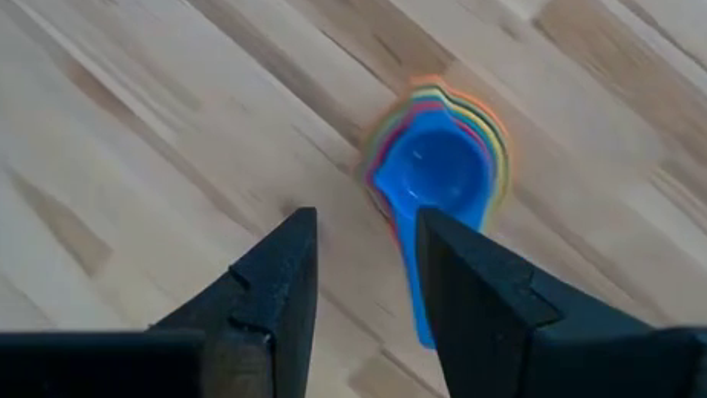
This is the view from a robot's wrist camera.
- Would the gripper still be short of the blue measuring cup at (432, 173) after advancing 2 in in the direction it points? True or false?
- true
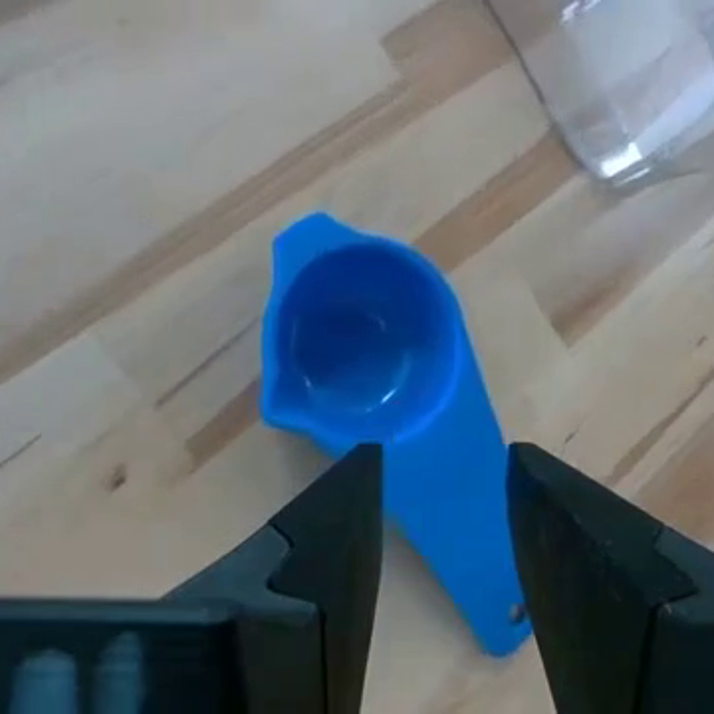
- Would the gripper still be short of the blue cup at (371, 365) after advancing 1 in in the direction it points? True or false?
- true
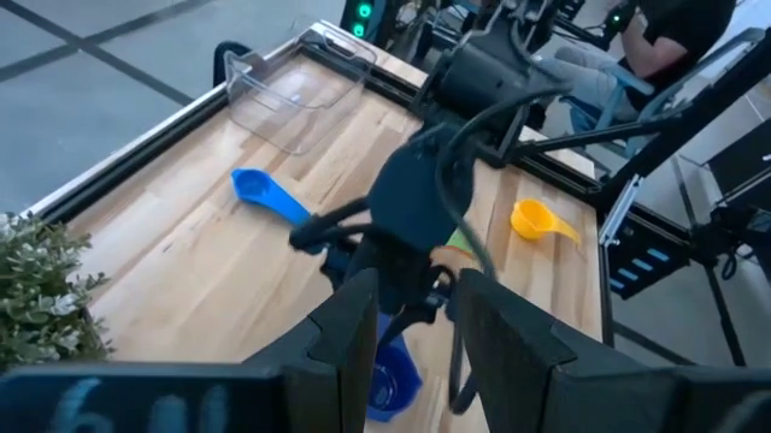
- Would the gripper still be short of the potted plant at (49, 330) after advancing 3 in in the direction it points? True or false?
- true
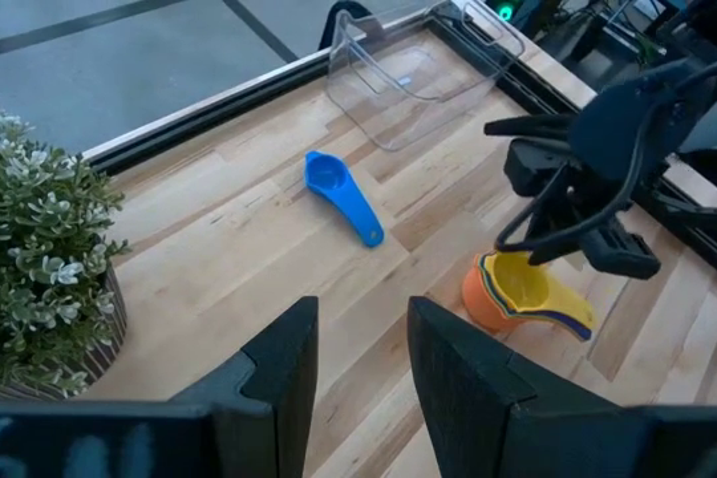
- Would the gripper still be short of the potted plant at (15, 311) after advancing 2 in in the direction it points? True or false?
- true
